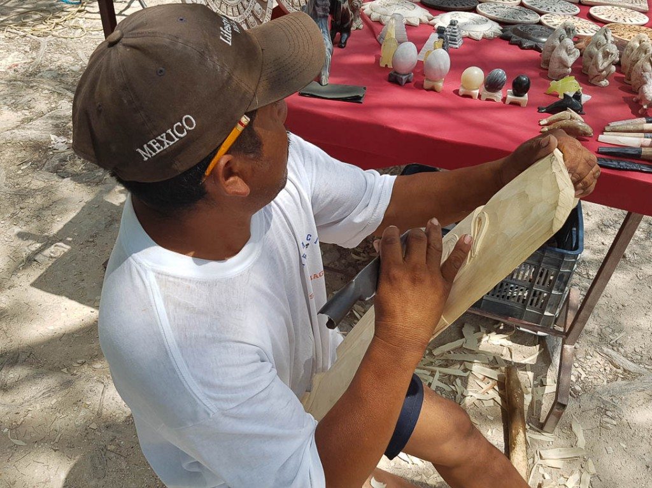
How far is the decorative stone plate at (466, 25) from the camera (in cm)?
266.4
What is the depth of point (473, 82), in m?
2.162
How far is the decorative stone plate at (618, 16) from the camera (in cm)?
278.3
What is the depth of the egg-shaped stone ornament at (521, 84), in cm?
210.0
